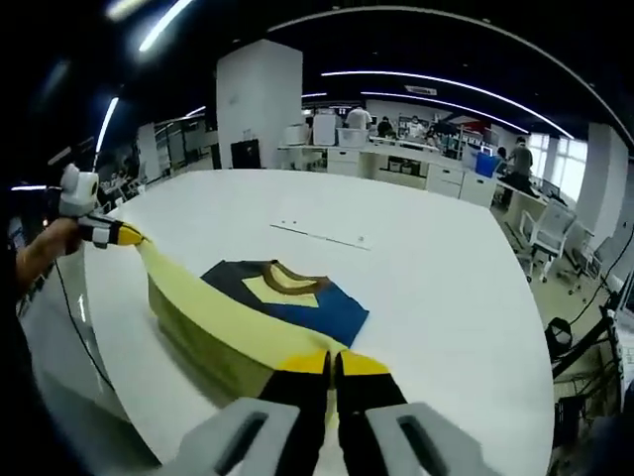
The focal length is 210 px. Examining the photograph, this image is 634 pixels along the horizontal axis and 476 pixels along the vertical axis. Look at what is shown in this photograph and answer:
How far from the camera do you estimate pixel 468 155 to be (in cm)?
204.6

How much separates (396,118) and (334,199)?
238.98 inches

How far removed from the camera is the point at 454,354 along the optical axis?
250mm

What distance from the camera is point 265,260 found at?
44.6cm

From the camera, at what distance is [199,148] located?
4.69 meters

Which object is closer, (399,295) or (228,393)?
(228,393)

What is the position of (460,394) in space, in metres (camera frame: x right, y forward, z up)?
(0.181, 0.195, -0.192)

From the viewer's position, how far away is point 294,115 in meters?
2.82

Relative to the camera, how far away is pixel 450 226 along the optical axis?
599mm

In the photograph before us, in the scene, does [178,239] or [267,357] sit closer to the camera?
[267,357]

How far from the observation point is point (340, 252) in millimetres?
472

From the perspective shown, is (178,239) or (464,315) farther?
(178,239)

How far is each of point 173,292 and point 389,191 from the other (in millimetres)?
860

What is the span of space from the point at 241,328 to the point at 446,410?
265 millimetres

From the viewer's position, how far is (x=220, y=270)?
400mm

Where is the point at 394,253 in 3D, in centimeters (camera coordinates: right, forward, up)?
(15.5, 47.0, 0.1)

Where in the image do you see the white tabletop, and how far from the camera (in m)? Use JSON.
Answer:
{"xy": [427, 258], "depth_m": 0.454}

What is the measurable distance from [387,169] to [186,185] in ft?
13.88
